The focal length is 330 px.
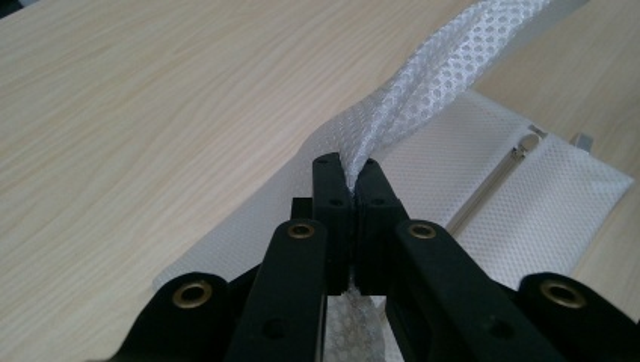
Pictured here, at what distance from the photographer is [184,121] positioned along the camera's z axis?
286 mm

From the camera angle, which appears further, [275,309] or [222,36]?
[222,36]

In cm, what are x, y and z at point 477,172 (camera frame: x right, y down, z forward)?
(12.9, -0.7, 26.7)

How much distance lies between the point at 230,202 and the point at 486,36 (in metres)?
0.200

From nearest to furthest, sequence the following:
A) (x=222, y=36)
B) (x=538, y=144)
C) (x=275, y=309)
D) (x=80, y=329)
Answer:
1. (x=275, y=309)
2. (x=80, y=329)
3. (x=538, y=144)
4. (x=222, y=36)

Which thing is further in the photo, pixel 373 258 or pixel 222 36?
pixel 222 36

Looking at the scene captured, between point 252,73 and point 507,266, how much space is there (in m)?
0.270

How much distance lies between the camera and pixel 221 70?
12.30 inches

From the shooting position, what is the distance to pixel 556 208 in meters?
0.257

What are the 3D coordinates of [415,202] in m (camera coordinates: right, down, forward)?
(0.075, 0.017, 0.256)

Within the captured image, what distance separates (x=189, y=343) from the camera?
2.01 inches

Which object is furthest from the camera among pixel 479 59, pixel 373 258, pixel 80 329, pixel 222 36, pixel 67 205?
pixel 222 36

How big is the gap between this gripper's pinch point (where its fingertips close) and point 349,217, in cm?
2.8

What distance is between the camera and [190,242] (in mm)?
240

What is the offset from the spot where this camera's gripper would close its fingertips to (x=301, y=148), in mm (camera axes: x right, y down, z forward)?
(-25, -29, 157)

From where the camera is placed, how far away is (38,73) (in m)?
0.306

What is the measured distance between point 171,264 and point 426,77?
0.679 feet

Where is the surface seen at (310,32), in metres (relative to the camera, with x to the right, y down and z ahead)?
(-0.010, -0.154, 0.337)

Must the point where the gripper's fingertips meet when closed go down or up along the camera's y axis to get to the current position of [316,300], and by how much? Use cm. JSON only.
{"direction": "down", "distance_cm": 1.8}

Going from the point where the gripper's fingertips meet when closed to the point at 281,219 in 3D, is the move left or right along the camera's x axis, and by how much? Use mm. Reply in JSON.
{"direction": "left", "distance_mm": 39}

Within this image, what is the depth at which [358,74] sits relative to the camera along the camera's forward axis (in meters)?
0.314

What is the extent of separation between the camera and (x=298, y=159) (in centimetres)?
26.5

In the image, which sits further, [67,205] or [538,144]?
[538,144]

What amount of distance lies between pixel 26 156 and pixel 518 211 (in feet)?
1.312

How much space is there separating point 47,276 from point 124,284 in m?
0.055

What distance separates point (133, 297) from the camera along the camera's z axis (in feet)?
0.731

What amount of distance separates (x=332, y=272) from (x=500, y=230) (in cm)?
21.0
